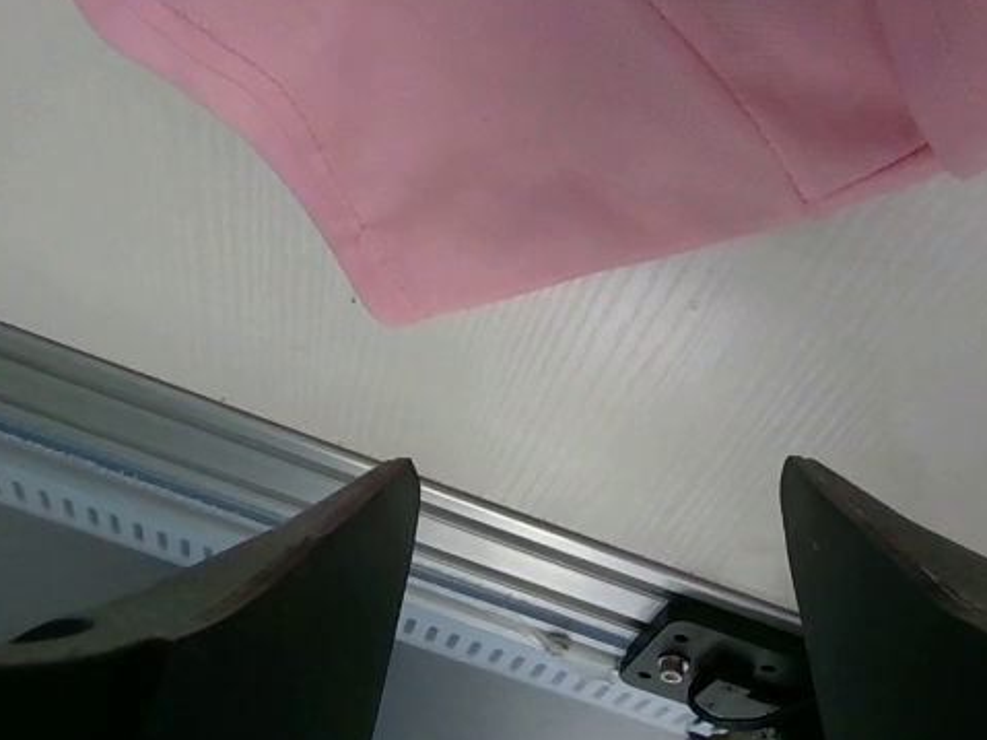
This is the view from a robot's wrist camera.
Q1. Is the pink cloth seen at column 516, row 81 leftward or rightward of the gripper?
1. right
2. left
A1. 2. left

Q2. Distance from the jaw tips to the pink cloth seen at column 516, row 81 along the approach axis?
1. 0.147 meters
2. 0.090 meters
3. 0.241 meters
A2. 2. 0.090 meters

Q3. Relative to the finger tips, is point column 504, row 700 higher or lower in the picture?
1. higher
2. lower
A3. 2. lower

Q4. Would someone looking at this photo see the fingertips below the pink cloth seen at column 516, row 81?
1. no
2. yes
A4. 2. yes

